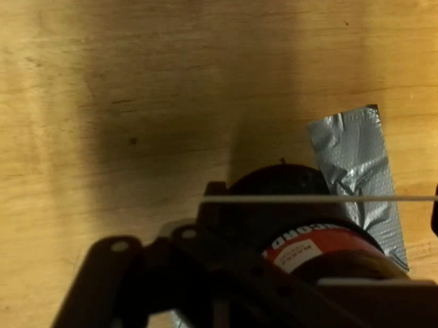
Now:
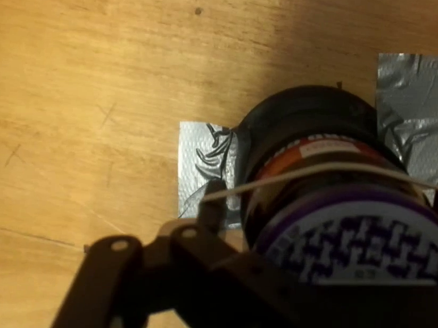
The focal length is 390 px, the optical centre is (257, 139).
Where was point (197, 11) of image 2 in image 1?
[132, 142]
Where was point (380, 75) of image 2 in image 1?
[314, 141]
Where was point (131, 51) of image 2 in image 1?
[80, 198]
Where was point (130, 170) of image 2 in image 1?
hidden
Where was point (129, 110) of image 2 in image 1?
hidden
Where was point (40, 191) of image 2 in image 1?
out of view
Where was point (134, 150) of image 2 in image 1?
hidden
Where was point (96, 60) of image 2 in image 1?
[47, 219]
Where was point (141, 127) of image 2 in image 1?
hidden
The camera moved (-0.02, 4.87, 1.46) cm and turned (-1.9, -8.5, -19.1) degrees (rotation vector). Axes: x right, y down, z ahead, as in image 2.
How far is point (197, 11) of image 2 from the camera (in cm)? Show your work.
Same point in image 1: (132, 142)
Lens distortion: small
Without the rotation = (132, 142) rotated by (1.9, 8.5, 19.1) degrees = (200, 99)
Parallax in y = 99 − 11 = 88 px
Pixels from centre = 99 − 139 = -40 px
Depth = (focal length × move down − pixels from centre × move ahead) / parallax = (390 × 4.87 − (-40) × 1.46) / 88 = (1899.3 − (-58.4)) / 88 = 1957.7 / 88 = 22.2 cm
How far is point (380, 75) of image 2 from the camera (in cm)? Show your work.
Same point in image 1: (314, 141)
Lens distortion: small
Without the rotation = (314, 141) rotated by (1.9, 8.5, 19.1) degrees = (372, 157)
Parallax in y = 157 − 75 = 82 px
Pixels from centre = 157 − 139 = 18 px
Depth = (focal length × move down − pixels from centre × move ahead) / parallax = (390 × 4.87 − 18 × 1.46) / 82 = (1899.3 − 26.28) / 82 = 1873.02 / 82 = 22.8 cm
